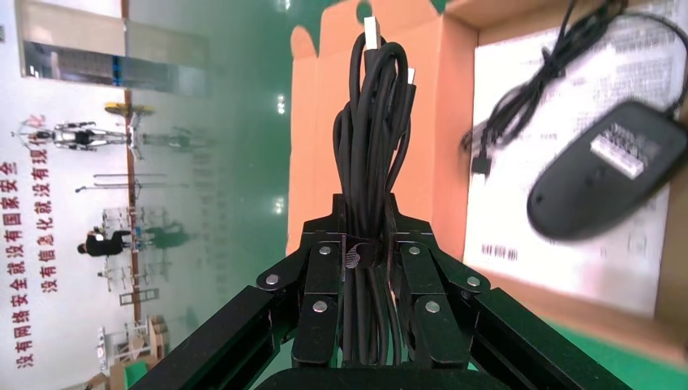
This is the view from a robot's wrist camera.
How far away does the spot at pixel 423,158 sit from the point where this was shot?
Answer: 32.5 cm.
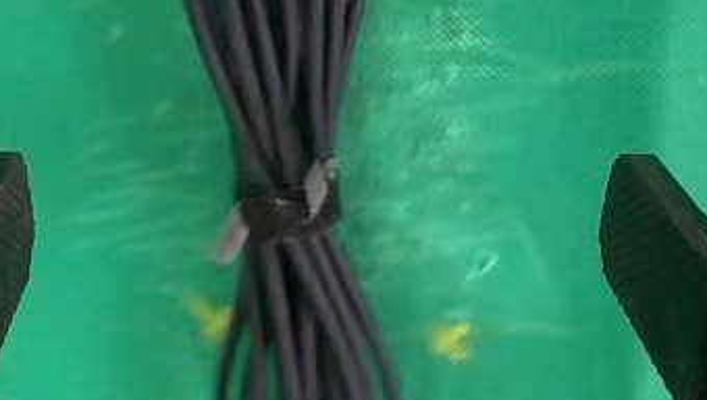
How far away does the spot at pixel 591,71 sit from the point where this was shot?
Answer: 21.4 cm.
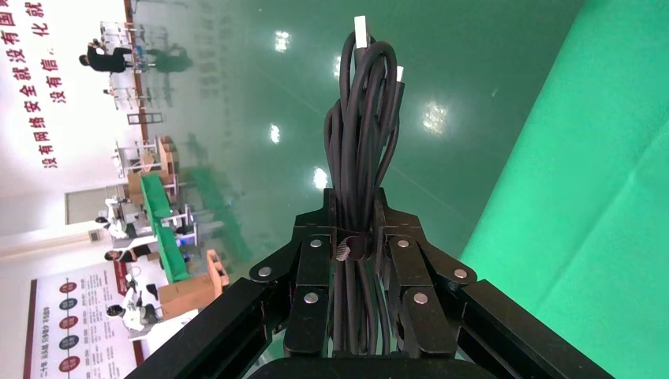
How far away does the spot at pixel 355,237 sit from the point where this was shot?
Answer: 15.2 cm.
